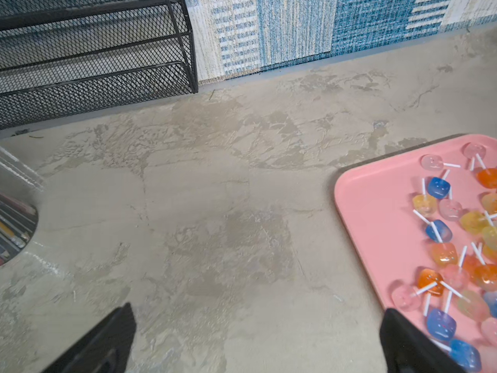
In this image, the pink tray near (377, 188) sits on the gripper's right.
From the viewpoint of this photo, the pink tray near (377, 188) is 30.5 cm away.
